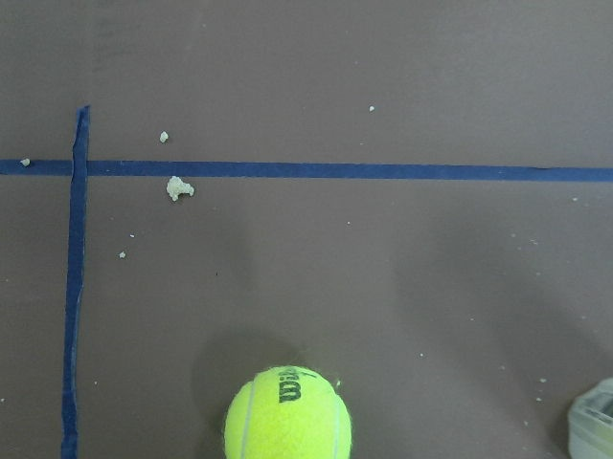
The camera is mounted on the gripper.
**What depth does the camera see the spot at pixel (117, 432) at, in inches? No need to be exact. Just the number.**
11

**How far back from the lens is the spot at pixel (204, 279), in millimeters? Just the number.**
278

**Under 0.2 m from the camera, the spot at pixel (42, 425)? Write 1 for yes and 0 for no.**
0

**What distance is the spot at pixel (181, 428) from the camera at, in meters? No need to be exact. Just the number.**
0.27

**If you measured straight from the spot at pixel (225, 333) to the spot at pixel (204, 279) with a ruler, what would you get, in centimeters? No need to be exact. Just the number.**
4

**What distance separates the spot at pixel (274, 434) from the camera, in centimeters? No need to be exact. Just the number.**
21

